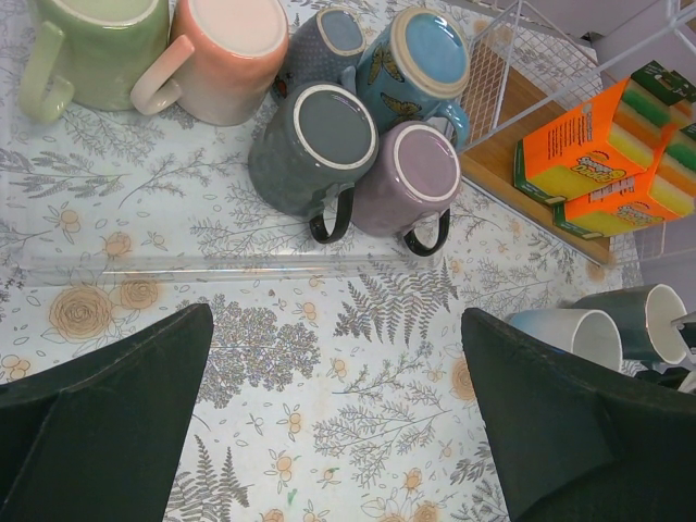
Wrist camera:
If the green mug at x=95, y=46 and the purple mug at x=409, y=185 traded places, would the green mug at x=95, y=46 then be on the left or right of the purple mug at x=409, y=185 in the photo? Right
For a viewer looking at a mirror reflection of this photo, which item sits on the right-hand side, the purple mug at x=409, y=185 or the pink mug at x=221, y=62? The pink mug
